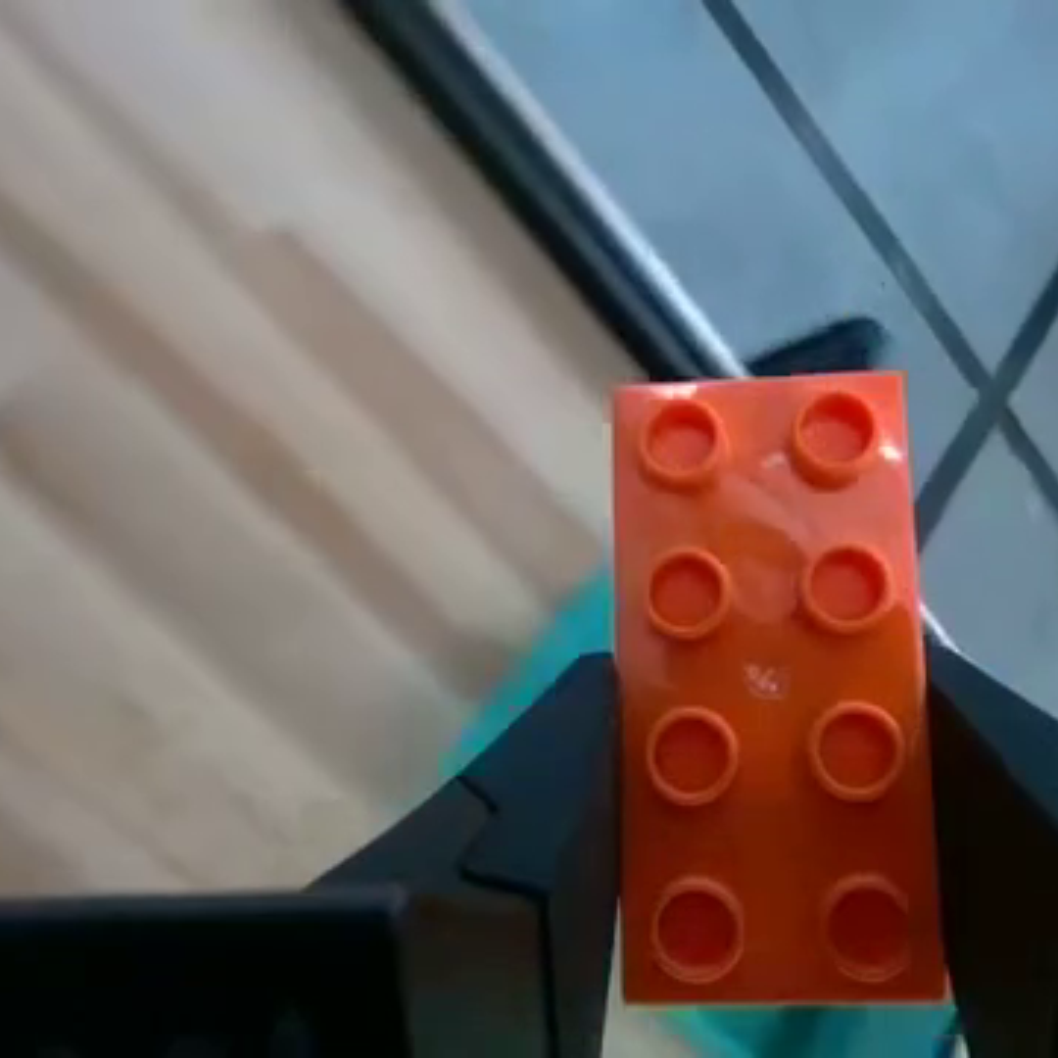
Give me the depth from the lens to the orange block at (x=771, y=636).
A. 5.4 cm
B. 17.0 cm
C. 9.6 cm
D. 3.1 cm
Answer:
C.
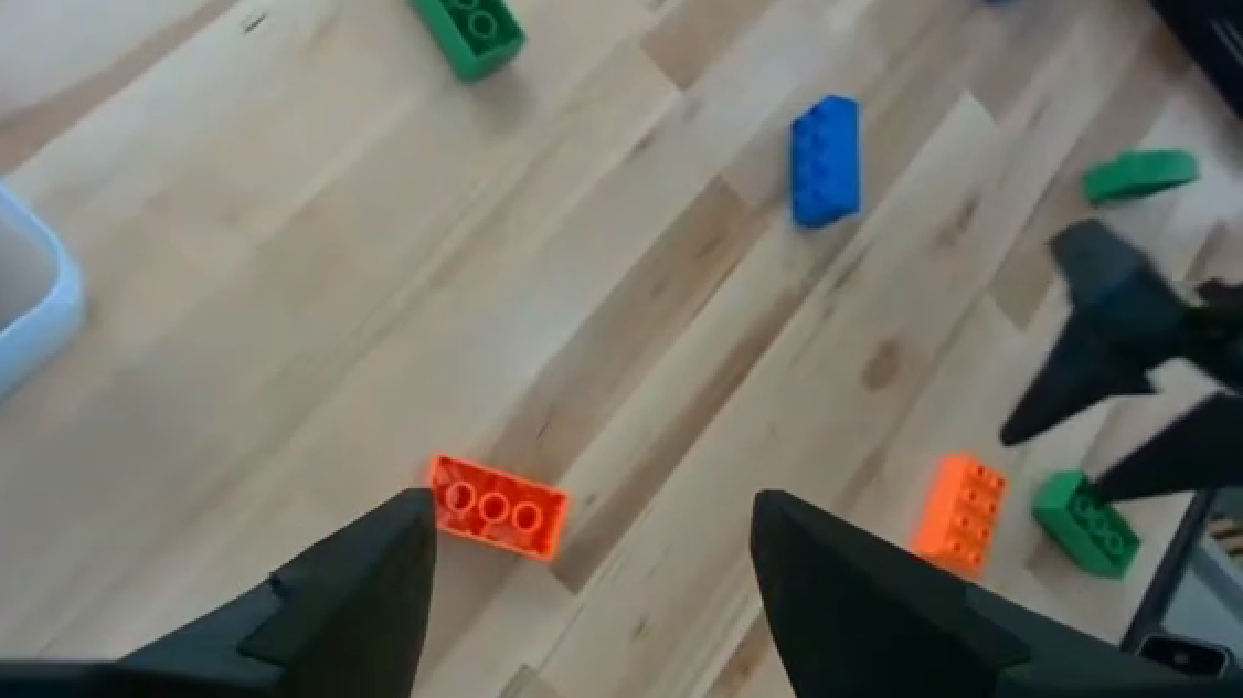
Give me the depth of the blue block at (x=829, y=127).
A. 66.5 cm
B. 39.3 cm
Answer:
B.
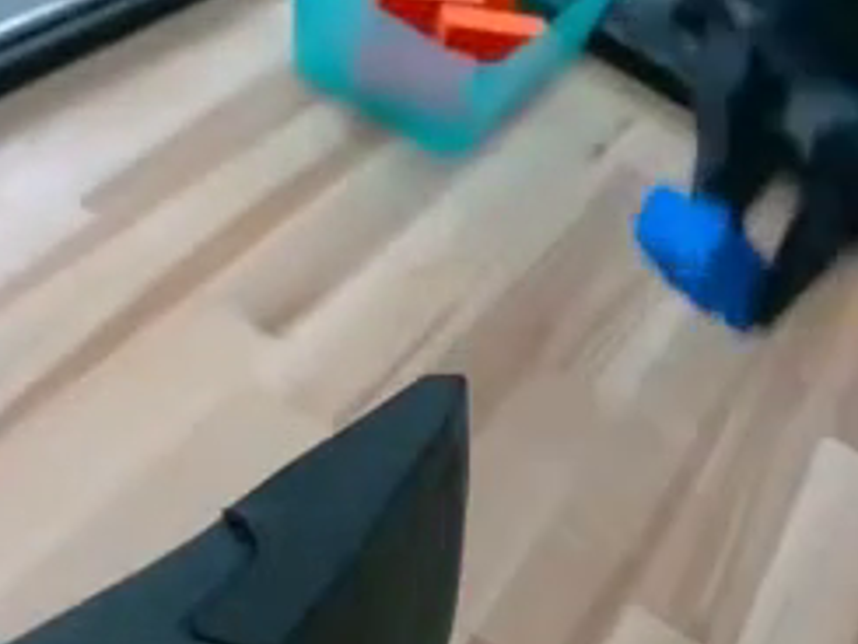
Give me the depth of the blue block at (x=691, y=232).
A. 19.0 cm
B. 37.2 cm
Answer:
B.
